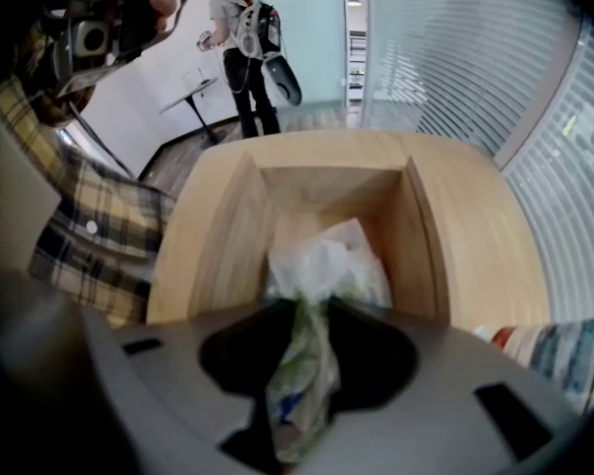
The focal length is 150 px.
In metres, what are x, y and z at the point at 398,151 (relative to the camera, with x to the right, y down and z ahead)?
(0.153, -0.128, 0.182)

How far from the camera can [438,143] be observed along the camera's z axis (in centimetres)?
18.0

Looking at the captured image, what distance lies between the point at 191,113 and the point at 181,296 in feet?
10.856

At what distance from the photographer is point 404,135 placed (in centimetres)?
19.5

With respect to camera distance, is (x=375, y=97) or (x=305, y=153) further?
(x=375, y=97)

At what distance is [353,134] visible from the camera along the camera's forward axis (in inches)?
8.22

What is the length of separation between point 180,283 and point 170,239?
0.071 meters

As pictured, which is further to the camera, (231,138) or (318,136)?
(231,138)

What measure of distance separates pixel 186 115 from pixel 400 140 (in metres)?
3.400

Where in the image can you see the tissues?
(323, 263)

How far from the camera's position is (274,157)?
0.211m

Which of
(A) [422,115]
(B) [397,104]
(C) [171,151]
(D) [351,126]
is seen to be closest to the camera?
(A) [422,115]

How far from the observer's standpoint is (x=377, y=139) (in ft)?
0.649

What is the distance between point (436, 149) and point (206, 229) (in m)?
0.373

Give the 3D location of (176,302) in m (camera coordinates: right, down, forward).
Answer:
(-0.139, 0.077, 0.146)

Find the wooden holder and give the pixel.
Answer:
[218,236]

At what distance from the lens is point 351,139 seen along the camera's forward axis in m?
0.204

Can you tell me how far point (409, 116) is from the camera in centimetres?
42.1

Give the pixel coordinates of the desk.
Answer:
(485,236)

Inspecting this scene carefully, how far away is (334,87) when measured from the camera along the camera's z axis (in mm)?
1553
